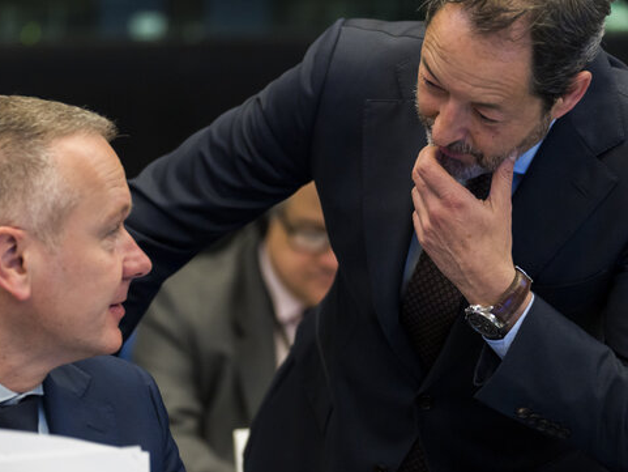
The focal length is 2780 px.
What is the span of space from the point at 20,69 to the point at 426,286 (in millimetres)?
5233

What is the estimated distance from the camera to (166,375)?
23.2ft

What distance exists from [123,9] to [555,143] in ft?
19.6

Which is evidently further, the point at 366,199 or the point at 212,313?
the point at 212,313

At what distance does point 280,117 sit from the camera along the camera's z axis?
4.30m

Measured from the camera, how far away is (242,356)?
718 centimetres

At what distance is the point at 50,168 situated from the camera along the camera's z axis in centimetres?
343

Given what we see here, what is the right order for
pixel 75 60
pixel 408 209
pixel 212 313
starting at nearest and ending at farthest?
pixel 408 209, pixel 212 313, pixel 75 60

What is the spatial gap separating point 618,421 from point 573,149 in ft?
1.44

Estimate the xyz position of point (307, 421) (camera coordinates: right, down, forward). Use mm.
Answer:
(-11, 304, 4560)

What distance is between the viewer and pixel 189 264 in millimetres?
7566

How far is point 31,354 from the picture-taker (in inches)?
138

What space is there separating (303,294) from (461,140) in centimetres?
360

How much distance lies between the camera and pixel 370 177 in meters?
4.13

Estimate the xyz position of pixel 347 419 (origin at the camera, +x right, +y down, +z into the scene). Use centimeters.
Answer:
(5, 28, 430)

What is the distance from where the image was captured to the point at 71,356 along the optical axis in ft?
11.6

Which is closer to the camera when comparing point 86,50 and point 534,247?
point 534,247

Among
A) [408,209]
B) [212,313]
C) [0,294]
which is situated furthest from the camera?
[212,313]

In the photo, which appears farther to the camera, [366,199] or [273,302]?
[273,302]

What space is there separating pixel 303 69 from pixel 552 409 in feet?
2.78

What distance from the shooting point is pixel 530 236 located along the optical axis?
393 centimetres

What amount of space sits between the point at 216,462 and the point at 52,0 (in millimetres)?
3363

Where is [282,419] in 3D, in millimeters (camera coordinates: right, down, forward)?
(-53, 306, 4665)
